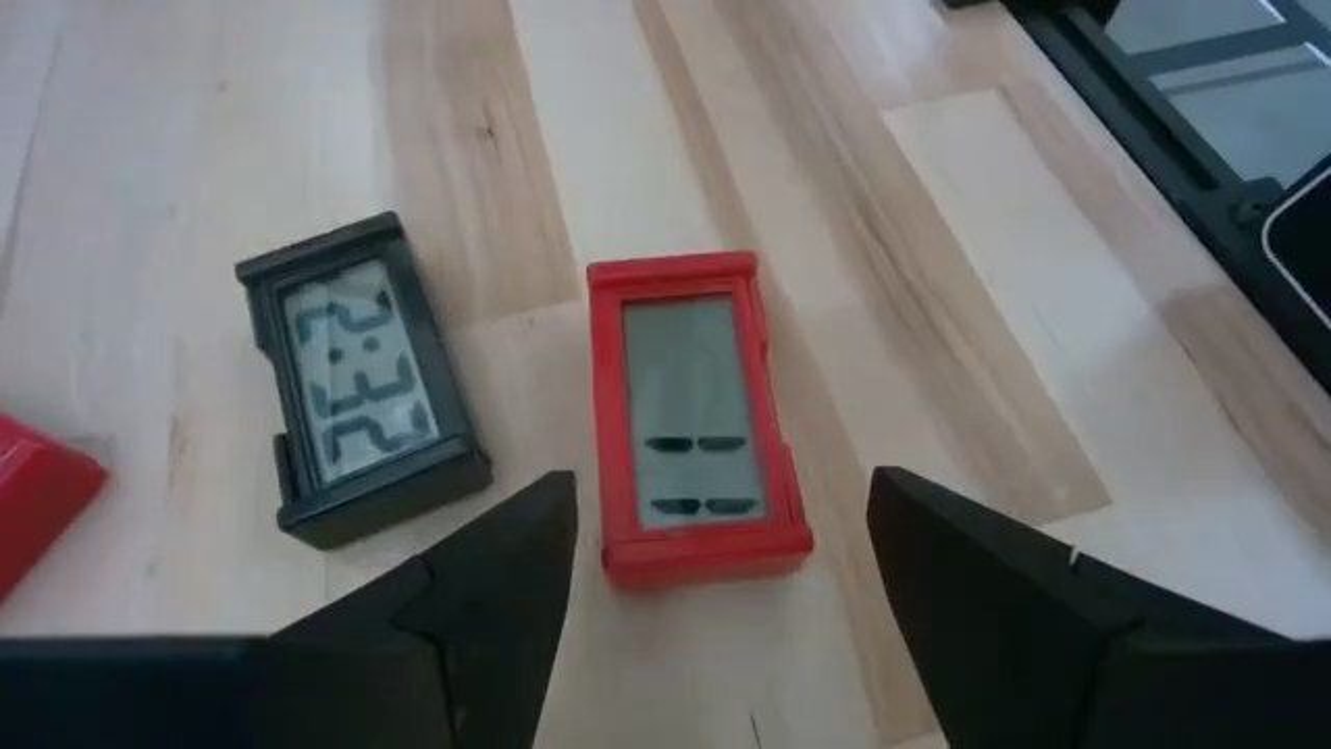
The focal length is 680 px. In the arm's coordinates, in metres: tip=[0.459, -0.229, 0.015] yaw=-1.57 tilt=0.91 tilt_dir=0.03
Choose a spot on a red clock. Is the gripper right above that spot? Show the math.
Red clock: at (693, 440)
Spot straight below the gripper: (730, 513)
Offset right in the picture ≈ -0.006 m
Offset up in the picture ≈ 0.014 m
Picture right, in the arm's axes = (cos(yaw), sin(yaw)) = (cos(-1.57), sin(-1.57)) = (0.001, -1.000)
Picture up, in the arm's axes = (-sin(yaw), cos(yaw)) = (1.000, 0.001)
Move = offset right × picture right + offset up × picture up = -0.006 × (0.001, -1.000) + 0.014 × (1.000, 0.001) = (0.014, 0.006) m
Goal = tip + move = (0.459, -0.229) + (0.014, 0.006) = (0.473, -0.223) m
Distance to move = √(0.014² + 0.006²) = 0.015 m
Lined up (within 0.02 m)? 0.015 < 0.02, so yes
